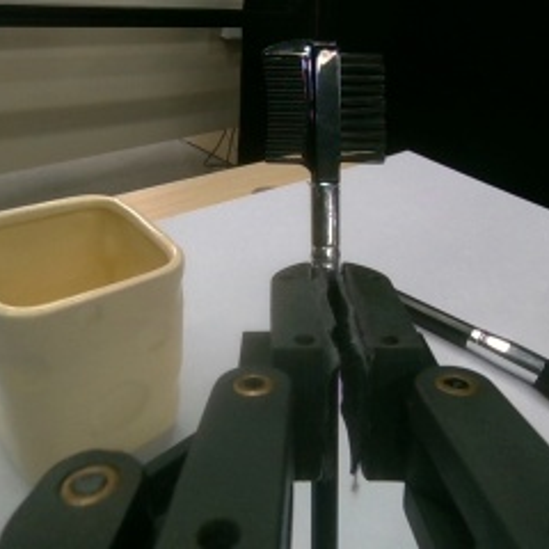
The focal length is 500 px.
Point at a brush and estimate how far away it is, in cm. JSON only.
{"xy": [323, 83], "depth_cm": 10.2}
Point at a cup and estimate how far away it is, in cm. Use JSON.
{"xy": [65, 268], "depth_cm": 25.3}
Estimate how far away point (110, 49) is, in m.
1.471
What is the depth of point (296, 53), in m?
0.104
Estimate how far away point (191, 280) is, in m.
0.387
